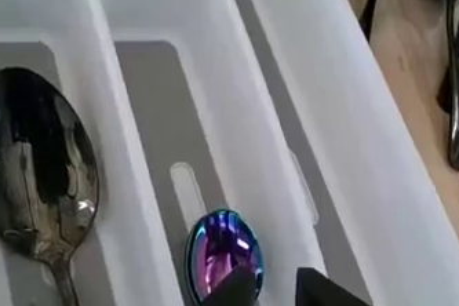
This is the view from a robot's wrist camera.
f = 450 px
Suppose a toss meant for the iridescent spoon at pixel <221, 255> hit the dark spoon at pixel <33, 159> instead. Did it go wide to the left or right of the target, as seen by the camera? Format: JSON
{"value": "left"}
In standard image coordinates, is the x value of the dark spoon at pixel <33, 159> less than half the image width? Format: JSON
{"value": "yes"}
